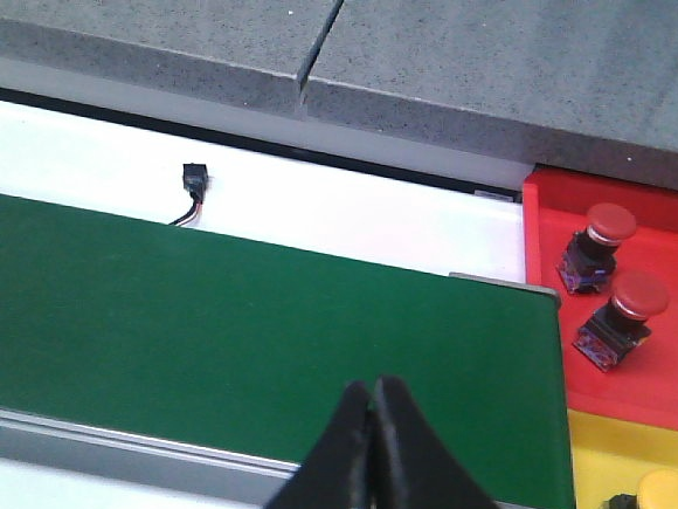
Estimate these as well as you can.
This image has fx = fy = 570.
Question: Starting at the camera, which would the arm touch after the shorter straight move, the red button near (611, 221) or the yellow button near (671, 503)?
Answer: the yellow button

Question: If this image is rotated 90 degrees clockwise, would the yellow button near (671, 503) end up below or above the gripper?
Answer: below

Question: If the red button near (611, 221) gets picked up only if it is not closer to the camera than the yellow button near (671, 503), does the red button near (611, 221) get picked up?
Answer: yes

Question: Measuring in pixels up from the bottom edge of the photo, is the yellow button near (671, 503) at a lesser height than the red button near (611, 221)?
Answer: yes

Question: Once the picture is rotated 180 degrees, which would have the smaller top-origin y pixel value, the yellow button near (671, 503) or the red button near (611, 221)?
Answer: the yellow button

